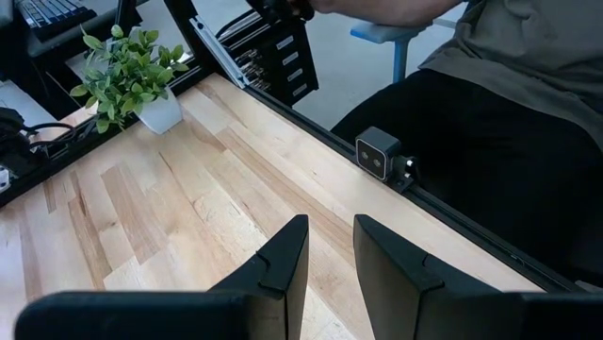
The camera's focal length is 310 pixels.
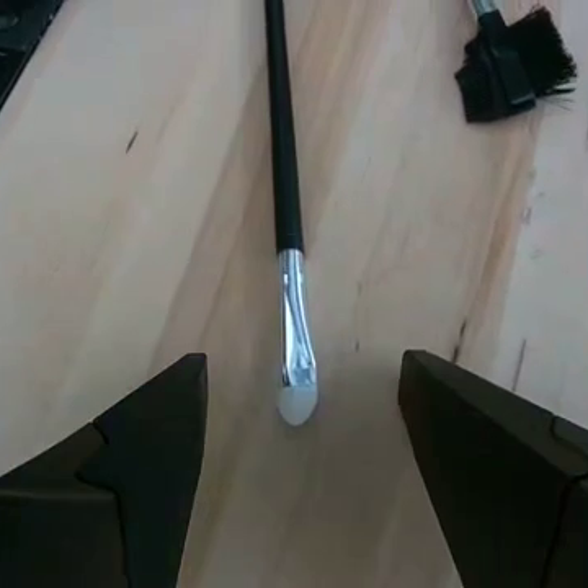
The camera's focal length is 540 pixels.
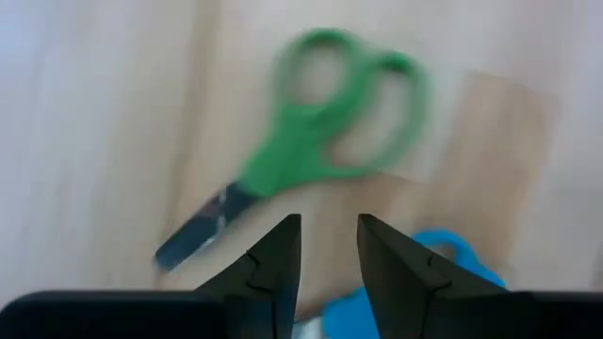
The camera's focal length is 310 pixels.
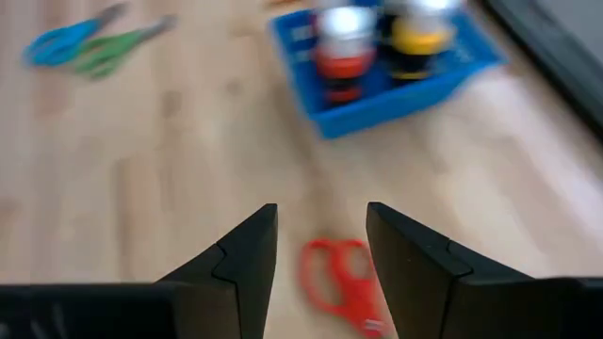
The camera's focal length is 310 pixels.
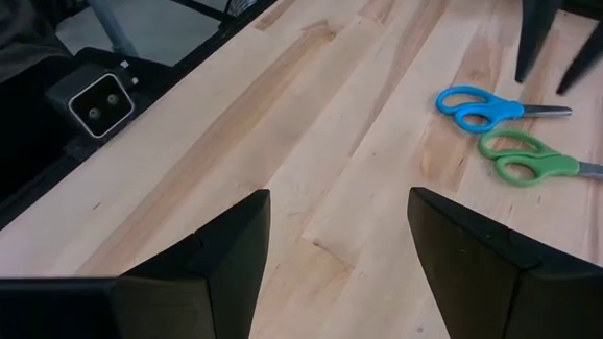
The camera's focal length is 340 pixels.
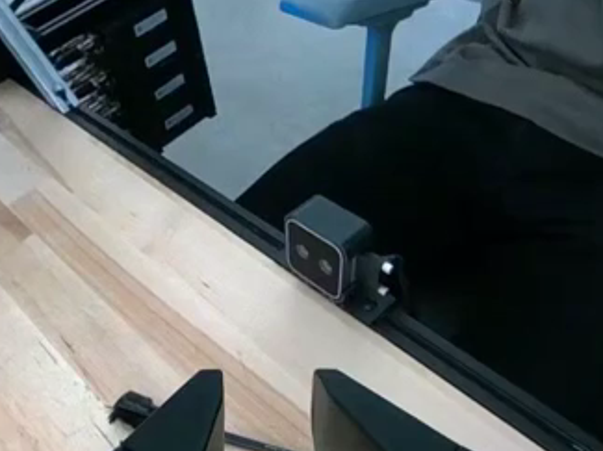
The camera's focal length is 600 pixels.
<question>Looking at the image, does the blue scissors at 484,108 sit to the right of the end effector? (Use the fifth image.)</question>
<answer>yes</answer>
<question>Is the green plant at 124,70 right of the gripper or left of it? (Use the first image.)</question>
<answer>left</answer>
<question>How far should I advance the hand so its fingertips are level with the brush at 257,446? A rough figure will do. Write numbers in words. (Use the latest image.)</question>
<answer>seventeen centimetres</answer>
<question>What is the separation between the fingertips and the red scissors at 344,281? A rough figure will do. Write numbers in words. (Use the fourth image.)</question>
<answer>thirteen centimetres</answer>
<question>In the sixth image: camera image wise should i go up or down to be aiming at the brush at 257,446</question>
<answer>down</answer>
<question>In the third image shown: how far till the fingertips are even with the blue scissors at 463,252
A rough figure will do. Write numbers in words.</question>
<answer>one centimetre</answer>
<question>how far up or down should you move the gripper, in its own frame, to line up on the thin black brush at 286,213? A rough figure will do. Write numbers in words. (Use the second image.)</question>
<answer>three centimetres up</answer>
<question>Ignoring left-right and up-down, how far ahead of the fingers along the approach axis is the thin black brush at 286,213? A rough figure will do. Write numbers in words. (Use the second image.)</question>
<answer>two centimetres</answer>
